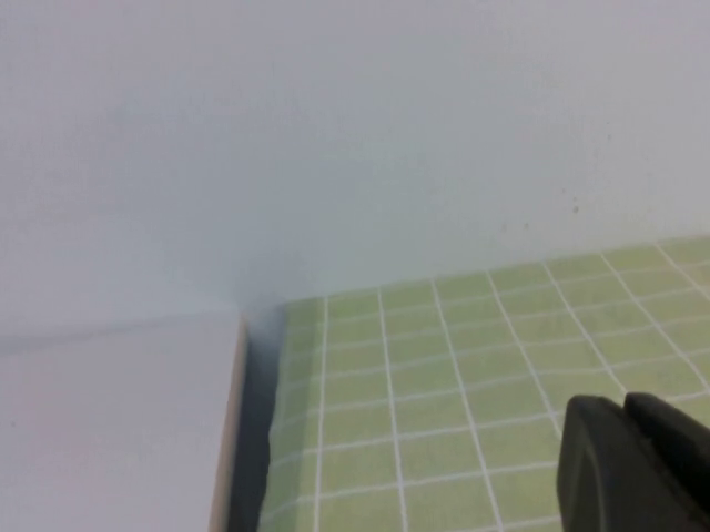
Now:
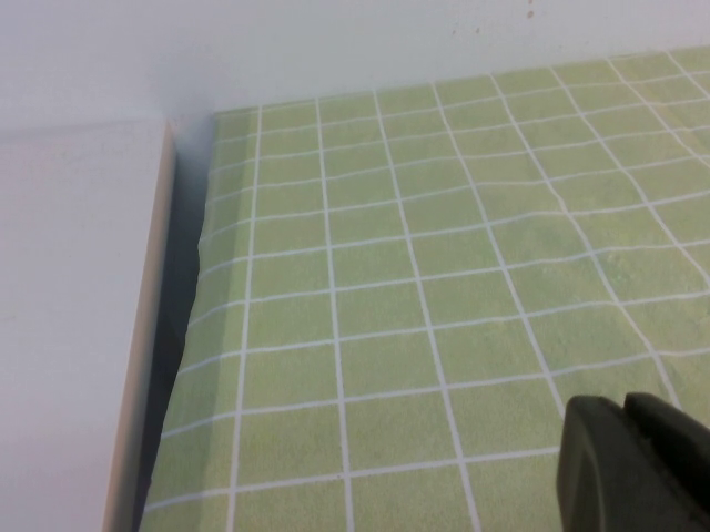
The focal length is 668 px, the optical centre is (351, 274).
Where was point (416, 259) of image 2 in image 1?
[482, 452]
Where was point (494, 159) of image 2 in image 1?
[552, 345]
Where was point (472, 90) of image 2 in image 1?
[525, 276]
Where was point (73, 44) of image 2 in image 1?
[163, 251]
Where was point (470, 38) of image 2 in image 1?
[520, 230]
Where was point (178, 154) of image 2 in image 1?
[250, 341]
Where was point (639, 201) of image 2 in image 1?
[702, 389]
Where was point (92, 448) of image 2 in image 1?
out of view
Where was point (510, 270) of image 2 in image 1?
hidden
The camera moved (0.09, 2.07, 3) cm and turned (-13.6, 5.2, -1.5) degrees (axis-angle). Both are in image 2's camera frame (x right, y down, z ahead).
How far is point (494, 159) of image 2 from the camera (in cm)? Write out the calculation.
Match in image 1: (552, 345)
Lens distortion: small
Without the rotation = (552, 345) rotated by (13.6, -5.2, 1.5) degrees = (488, 190)
Shift in y = 190 - 159 = 31 px
Pixels from centre = 190 - 274 = -84 px
Depth = (focal length · move down - pixels from centre · move ahead) / shift = (668 · 2.07 - (-84) · 3) / 31 = (1382.76 - (-252)) / 31 = 1634.76 / 31 = 52.7 cm
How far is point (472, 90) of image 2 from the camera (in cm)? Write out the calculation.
Match in image 1: (525, 276)
Lens distortion: small
Without the rotation = (525, 276) rotated by (13.6, -5.2, 1.5) degrees = (467, 120)
Shift in y = 120 - 90 = 30 px
Pixels from centre = 120 - 274 = -154 px
Depth = (focal length · move down - pixels from centre · move ahead) / shift = (668 · 2.07 - (-154) · 3) / 30 = (1382.76 - (-462)) / 30 = 1844.76 / 30 = 61.5 cm
